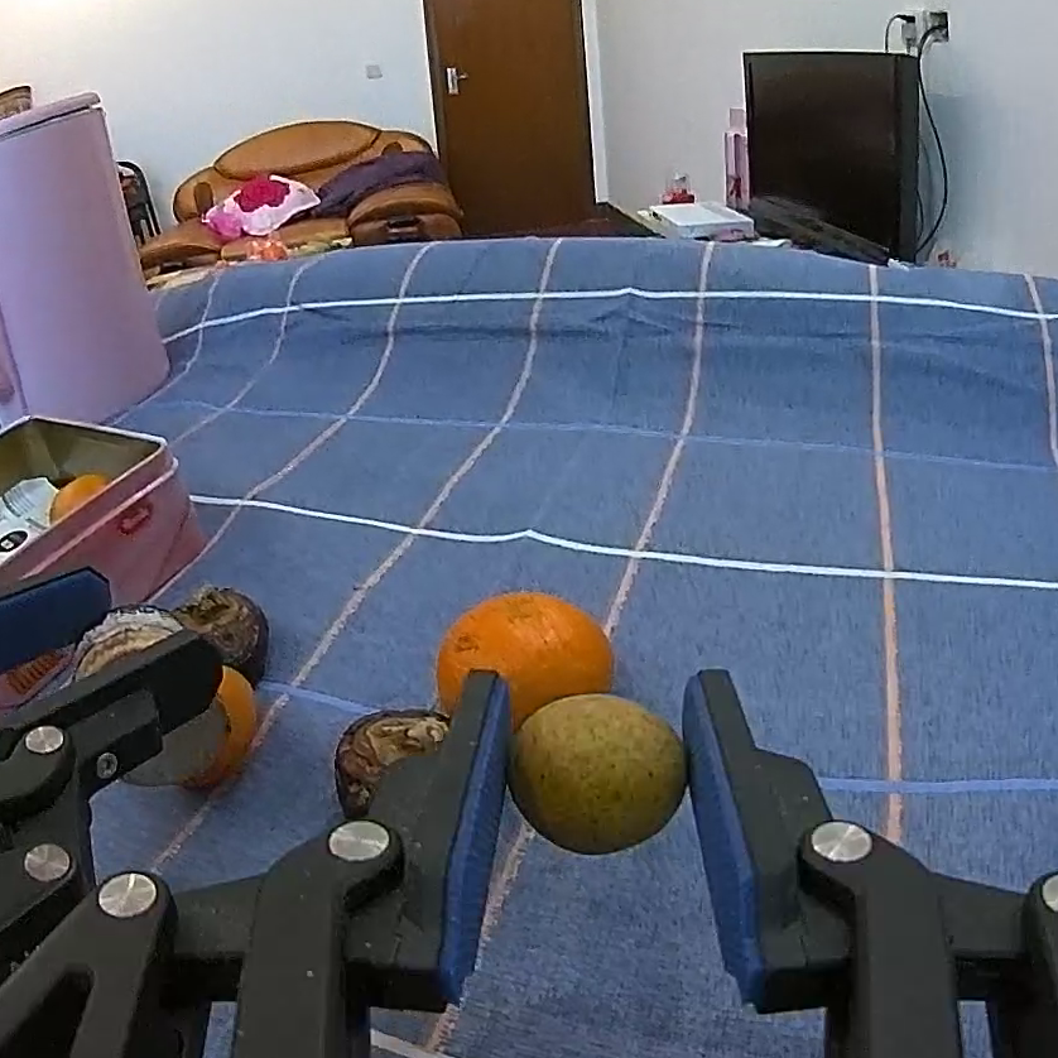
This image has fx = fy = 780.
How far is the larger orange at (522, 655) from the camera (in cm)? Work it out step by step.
Physical size ≈ 4.4 cm
Endpoints: (438, 690), (597, 625)
Size in the image = sqrt((597 - 438)^2 + (690 - 625)^2) = 172 px
Depth = focal length * physical size / size in the image = 780 * 4.4 / 172 = 20.0 cm
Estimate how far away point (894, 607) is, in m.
0.237
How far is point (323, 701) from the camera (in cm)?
21.7
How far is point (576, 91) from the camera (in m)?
3.969
